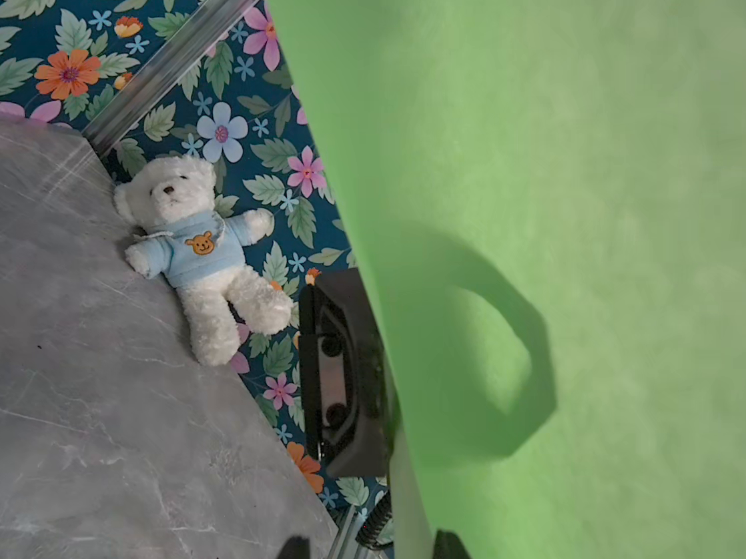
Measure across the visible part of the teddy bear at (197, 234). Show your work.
True size: about 30.3 cm
Edges: (147, 164), (268, 334)
Apparent size = sqrt((268 - 147)^2 + (334 - 164)^2) = 209 px
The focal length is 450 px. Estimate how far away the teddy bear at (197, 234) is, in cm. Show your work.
Depth = focal length * true size / apparent size = 450 * 30.3 / 209 = 65.2 cm
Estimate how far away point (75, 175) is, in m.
0.64
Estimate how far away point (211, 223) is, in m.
0.69
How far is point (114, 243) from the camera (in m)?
0.64
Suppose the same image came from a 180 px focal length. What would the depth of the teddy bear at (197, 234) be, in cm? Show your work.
Depth = focal length * true size / apparent size = 180 * 30.3 / 209 = 26.1 cm
